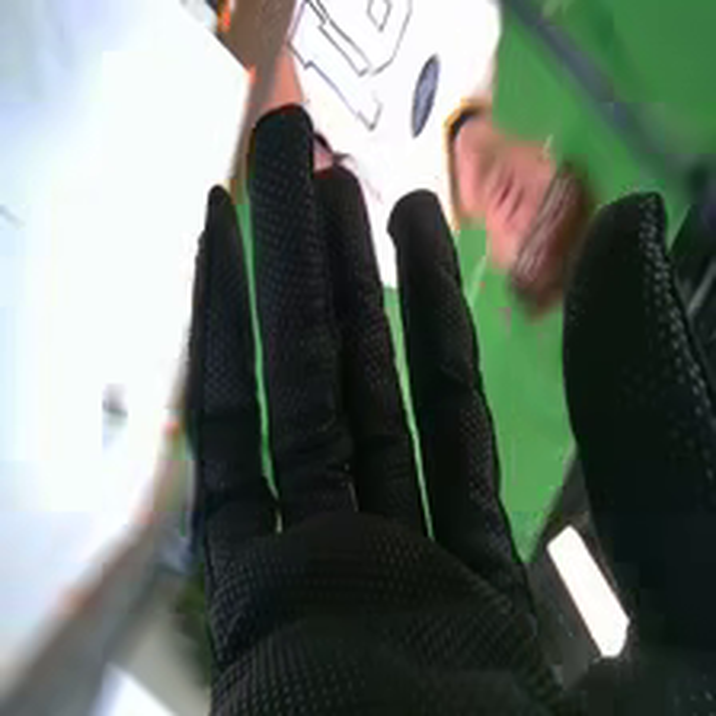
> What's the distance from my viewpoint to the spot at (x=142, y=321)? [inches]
Roughly 11.0 inches from the viewpoint.
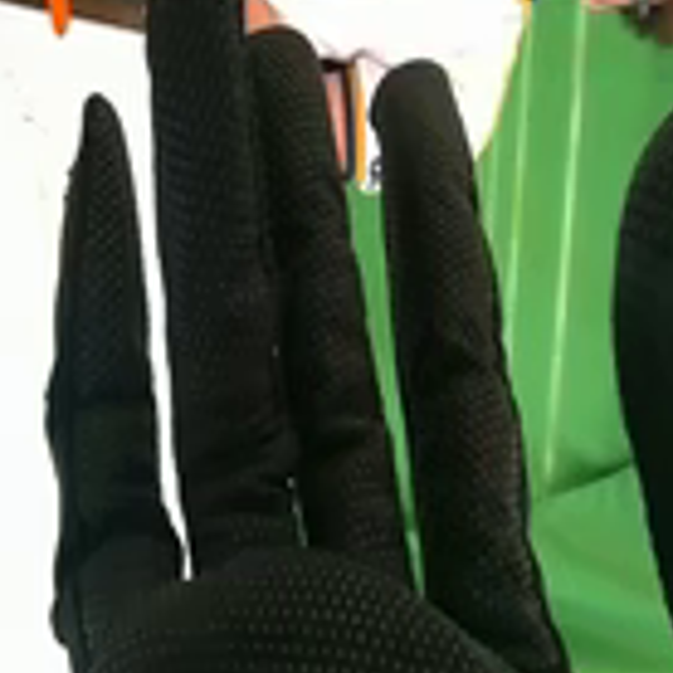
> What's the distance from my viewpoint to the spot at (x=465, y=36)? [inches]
Roughly 32.3 inches from the viewpoint.
